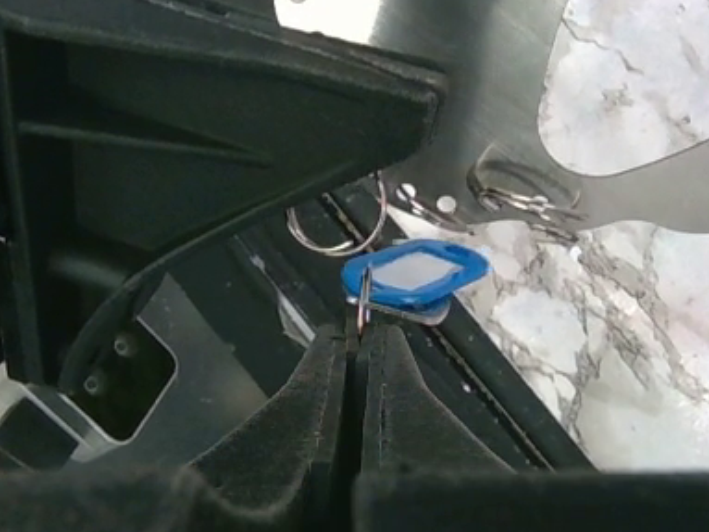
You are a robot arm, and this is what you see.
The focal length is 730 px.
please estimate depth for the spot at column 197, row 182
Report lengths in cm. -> 15
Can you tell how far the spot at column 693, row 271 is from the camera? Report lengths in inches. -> 15
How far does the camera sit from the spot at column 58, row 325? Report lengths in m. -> 0.18
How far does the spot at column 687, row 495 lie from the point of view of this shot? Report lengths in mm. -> 31
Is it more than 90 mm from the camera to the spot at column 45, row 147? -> yes
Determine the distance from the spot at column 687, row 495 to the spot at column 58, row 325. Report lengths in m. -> 0.17
